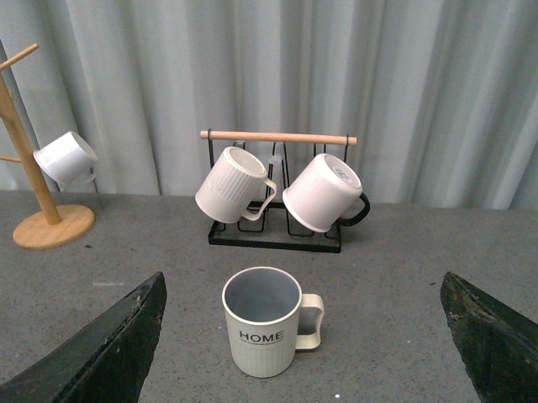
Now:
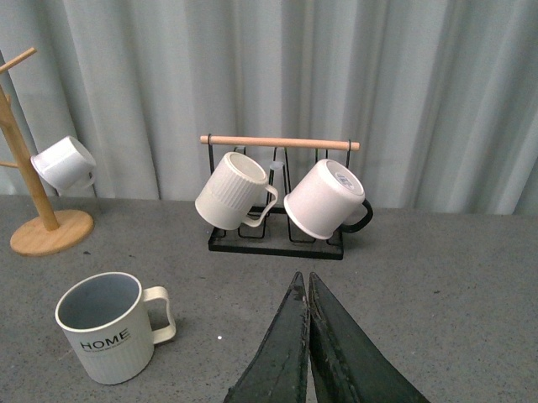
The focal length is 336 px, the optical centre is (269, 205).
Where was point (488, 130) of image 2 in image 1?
[484, 125]
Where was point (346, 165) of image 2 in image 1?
[344, 160]
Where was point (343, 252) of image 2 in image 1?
[341, 245]
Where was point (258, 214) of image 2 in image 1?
[257, 209]
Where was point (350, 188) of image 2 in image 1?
[348, 181]
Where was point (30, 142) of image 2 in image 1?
[32, 137]
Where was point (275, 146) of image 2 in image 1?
[274, 141]
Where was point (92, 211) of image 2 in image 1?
[94, 206]
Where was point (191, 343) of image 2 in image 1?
[191, 333]
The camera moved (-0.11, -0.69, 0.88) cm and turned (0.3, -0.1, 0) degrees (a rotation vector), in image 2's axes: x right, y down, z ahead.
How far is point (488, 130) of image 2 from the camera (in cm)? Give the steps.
Same point in image 1: (484, 125)
Lens distortion: small
With the camera's turn undone = (484, 125) rotated by (-0.3, 0.1, 0) degrees = (485, 127)
Shift in x = 485 − 488 = -3 px, too small to triangulate
Depth ≈ 59.8 cm
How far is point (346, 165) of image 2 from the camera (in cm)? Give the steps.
Same point in image 1: (344, 160)
Lens distortion: small
With the camera's turn undone = (344, 160) rotated by (-0.3, 0.1, 0) degrees = (345, 162)
Shift in y = 162 − 165 = -3 px, too small to triangulate
Depth ≈ 52.9 cm
